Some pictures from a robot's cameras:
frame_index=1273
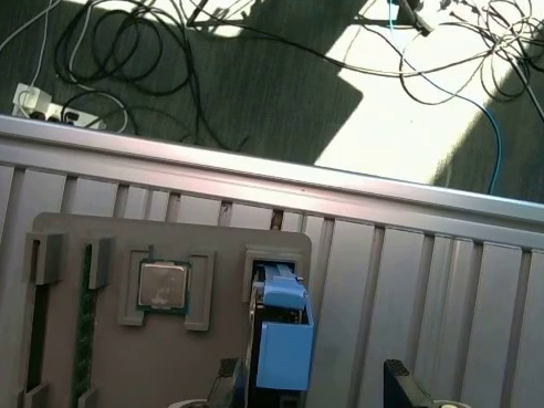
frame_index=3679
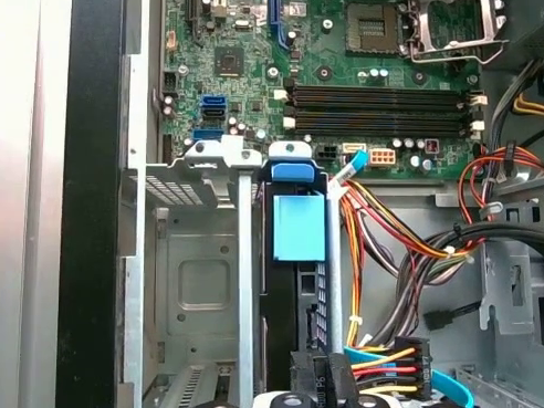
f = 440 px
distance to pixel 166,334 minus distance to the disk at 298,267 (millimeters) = 136
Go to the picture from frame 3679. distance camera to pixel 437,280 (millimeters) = 308
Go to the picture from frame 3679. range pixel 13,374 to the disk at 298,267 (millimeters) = 252
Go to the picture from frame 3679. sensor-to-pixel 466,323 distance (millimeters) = 328
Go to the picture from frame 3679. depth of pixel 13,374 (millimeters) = 310
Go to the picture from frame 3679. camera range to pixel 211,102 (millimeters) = 315
